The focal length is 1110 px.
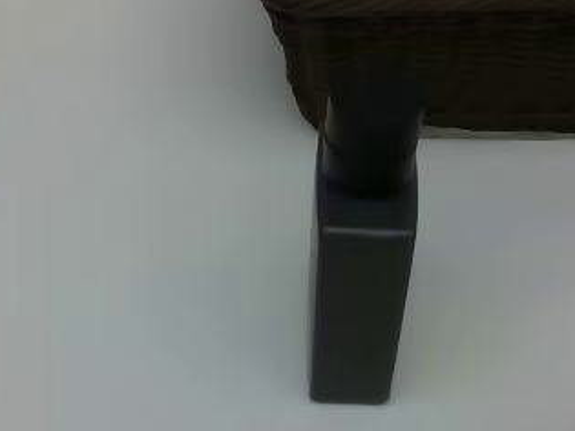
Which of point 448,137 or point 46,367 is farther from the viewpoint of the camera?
point 448,137

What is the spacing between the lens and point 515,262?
0.500 meters

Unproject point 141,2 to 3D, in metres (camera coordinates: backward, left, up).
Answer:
(-0.631, 0.082, 0.119)

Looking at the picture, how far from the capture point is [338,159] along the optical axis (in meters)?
0.368

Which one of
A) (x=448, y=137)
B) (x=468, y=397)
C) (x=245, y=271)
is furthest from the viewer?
(x=448, y=137)

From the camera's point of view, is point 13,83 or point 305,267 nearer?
point 305,267

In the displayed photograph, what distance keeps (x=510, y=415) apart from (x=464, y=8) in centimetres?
16.6

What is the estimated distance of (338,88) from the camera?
36.3 centimetres

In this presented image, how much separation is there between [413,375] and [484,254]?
7.6 centimetres

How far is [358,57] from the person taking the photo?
1.636 feet

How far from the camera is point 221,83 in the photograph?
22.96 inches

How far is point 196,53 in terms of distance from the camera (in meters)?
0.601

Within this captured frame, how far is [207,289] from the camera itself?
48.7cm

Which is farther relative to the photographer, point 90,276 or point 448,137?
point 448,137

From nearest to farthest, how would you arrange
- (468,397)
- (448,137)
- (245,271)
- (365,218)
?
(365,218), (468,397), (245,271), (448,137)

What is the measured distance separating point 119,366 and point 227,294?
0.058 m

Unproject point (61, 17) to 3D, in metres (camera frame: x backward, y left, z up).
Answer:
(-0.621, 0.126, 0.110)

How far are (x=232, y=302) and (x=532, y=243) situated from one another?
13.9 centimetres

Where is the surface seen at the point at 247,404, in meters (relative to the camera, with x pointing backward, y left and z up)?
(-0.445, 0.016, -0.076)

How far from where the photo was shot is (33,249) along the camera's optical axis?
50.2 centimetres

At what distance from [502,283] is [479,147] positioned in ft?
0.286

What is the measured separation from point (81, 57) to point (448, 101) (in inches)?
7.88

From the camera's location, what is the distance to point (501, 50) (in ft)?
1.634
